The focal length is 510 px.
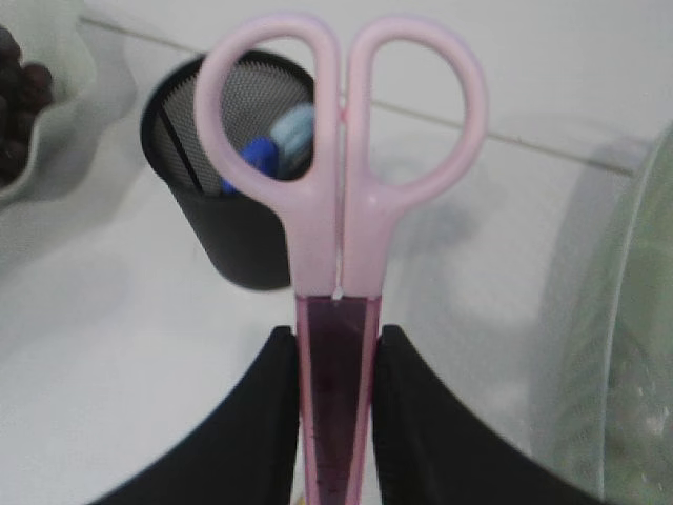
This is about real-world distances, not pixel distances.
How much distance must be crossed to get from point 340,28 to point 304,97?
17.3cm

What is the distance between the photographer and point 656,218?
0.268 meters

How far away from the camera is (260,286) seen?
0.970 ft

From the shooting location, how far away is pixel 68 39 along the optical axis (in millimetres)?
338

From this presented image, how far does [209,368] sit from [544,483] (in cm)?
24.4

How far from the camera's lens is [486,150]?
34.0 centimetres

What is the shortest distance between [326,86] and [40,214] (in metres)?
0.301

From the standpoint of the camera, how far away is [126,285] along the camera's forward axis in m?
0.306

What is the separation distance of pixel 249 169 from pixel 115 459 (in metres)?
0.226

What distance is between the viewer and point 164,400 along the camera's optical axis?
276 mm

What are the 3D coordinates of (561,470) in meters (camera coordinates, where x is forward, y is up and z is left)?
(0.212, -0.097, -0.091)

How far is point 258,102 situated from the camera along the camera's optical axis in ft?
0.879

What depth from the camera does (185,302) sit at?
0.300 meters

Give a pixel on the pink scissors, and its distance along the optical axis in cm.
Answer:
(339,200), 10.4 cm

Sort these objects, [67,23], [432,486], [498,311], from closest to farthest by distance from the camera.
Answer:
1. [432,486]
2. [498,311]
3. [67,23]

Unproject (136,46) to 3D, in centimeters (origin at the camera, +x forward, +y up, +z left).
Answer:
(39.2, 14.0, 15.3)

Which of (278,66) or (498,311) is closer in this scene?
(278,66)
